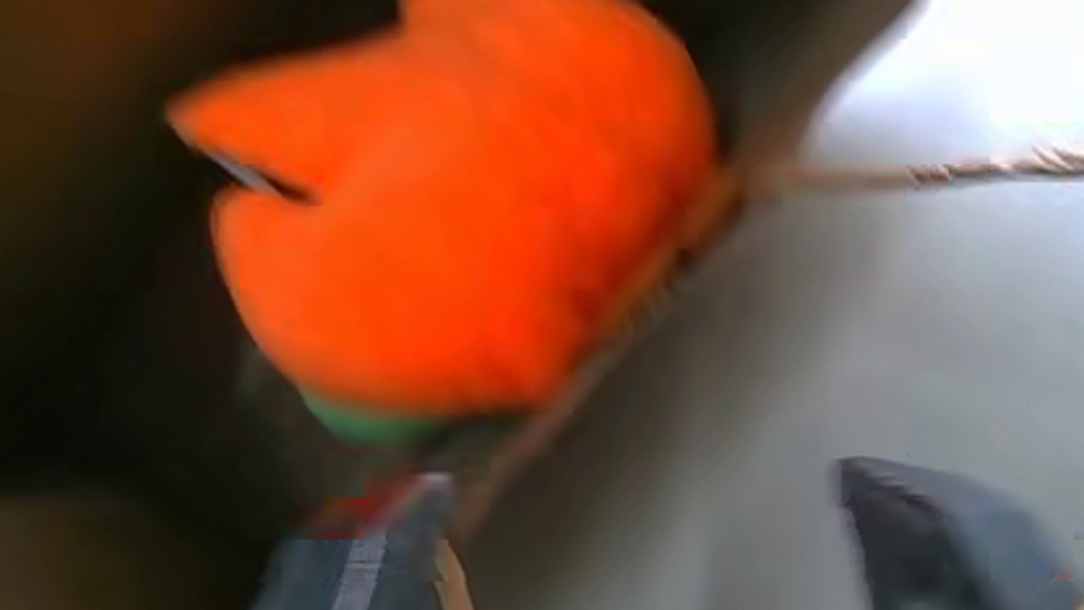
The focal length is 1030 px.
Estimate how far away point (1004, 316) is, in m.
0.140
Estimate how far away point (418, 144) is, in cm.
15.9
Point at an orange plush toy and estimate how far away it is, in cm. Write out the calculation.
Location: (478, 178)
Edge pixels: (240, 314), (694, 73)
Span in pixels = √((694 - 240)² + (314 - 73)²) = 514 px
True span ≈ 8.3 cm
Distance from the camera = focal length × true span / span in pixels = 1030 × 8.3 / 514 = 16.6 cm
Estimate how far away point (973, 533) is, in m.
0.077
